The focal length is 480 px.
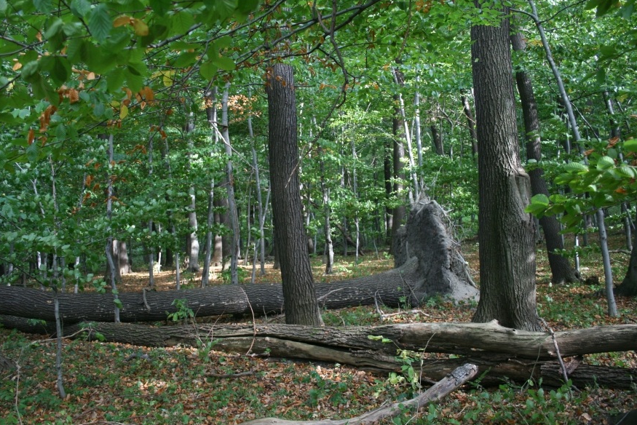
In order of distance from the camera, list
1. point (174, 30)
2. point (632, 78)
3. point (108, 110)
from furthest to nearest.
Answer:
point (632, 78), point (108, 110), point (174, 30)

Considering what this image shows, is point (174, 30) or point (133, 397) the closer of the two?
point (174, 30)

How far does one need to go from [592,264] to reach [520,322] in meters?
10.8

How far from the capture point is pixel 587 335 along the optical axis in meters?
5.00

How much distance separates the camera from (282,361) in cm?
711

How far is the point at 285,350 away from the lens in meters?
7.08

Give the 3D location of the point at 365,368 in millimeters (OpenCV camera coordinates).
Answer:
(620, 2082, 6369)

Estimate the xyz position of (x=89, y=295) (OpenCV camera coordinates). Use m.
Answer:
(-5.22, 1.91, 10.84)

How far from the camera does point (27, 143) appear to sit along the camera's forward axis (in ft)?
8.34

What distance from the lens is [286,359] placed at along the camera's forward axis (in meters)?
7.14

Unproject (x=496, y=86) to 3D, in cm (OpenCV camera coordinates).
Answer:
(230, -164, 622)

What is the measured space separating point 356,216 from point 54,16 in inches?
766

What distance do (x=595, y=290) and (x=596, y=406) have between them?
21.8ft

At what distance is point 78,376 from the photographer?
22.2ft

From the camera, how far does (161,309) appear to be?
10.4 m

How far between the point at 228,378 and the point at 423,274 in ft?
19.8

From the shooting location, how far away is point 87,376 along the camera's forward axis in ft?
22.4

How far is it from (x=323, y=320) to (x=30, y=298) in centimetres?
675

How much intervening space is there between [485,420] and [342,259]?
2250 centimetres

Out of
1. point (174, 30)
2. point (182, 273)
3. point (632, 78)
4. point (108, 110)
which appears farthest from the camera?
point (182, 273)

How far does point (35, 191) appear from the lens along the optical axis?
9.56 m

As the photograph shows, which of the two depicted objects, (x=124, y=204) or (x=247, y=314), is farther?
(x=247, y=314)

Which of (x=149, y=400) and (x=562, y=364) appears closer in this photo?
(x=562, y=364)
